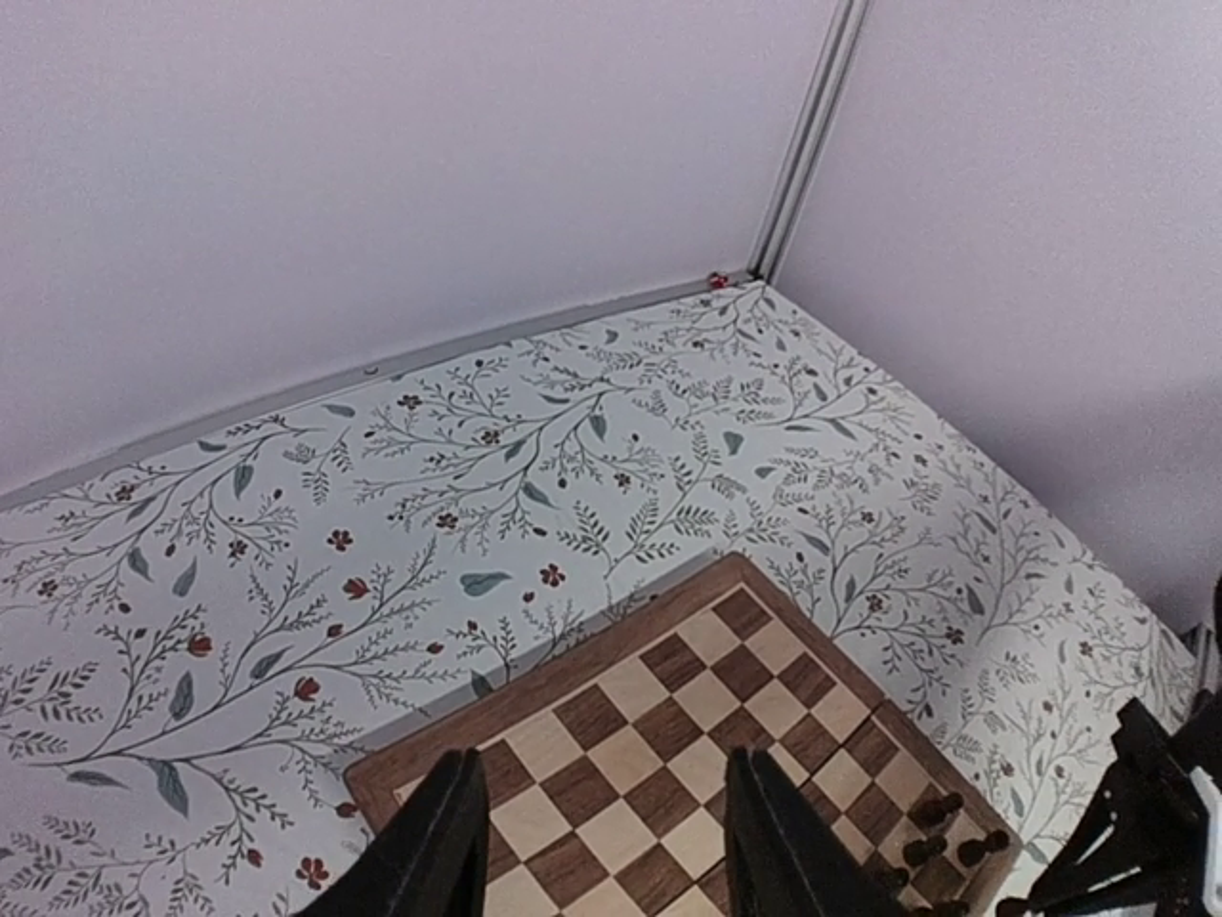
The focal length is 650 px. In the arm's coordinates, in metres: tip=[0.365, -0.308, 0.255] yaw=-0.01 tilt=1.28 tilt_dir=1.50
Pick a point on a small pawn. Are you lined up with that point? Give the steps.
Small pawn: at (995, 841)
Where the gripper would land, going straight down: below the picture
Offset right in the picture ~ 0.262 m
Offset up in the picture ~ 0.020 m
Picture right, in the arm's axes = (cos(yaw), sin(yaw)) = (cos(-0.01), sin(-0.01)) = (1.000, -0.010)
Picture up, in the arm's axes = (-sin(yaw), cos(yaw)) = (0.010, 1.000)
Move = offset right * picture right + offset up * picture up = 0.262 * (1.000, -0.010) + 0.020 * (0.010, 1.000) = (0.262, 0.017) m
Goal = tip + move = (0.365, -0.308) + (0.262, 0.017) = (0.627, -0.291) m
Length of the move = sqrt(0.262**2 + 0.017**2) = 0.263 m
Lined up (within 0.02 m)? 0.263 >= 0.02, so no
